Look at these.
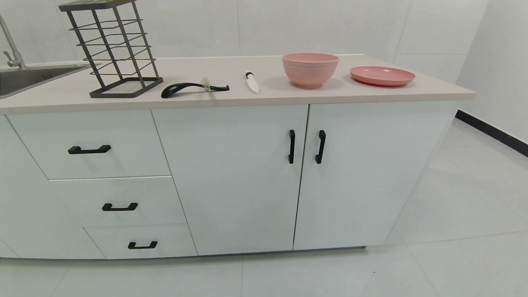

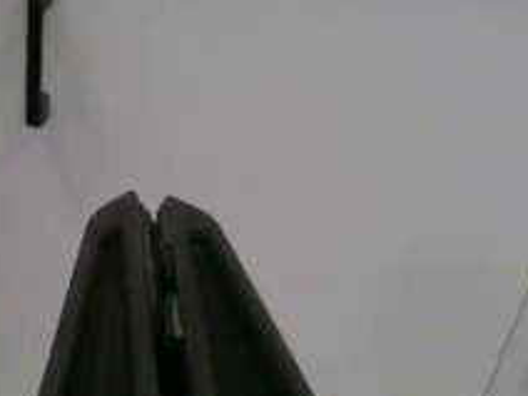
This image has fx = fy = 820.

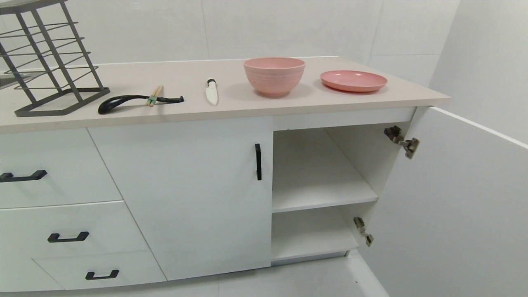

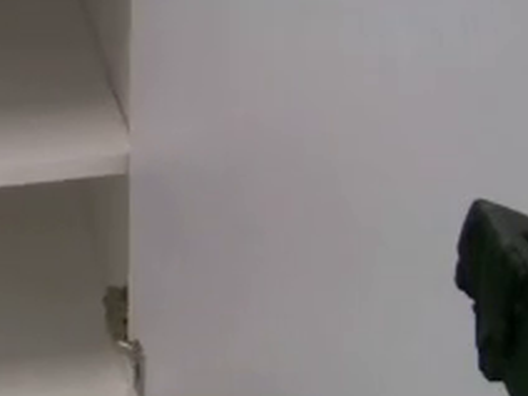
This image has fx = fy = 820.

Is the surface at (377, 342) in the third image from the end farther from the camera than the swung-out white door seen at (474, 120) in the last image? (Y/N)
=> Y
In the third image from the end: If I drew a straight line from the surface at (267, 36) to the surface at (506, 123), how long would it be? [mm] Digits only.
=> 156
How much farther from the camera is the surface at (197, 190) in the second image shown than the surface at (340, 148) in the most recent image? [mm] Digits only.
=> 254
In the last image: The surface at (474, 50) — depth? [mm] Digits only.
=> 252
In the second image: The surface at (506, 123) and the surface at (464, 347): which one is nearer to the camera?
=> surface at (506, 123)
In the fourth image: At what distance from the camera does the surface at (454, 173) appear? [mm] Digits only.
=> 269
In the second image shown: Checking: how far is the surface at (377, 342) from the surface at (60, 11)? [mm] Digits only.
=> 336
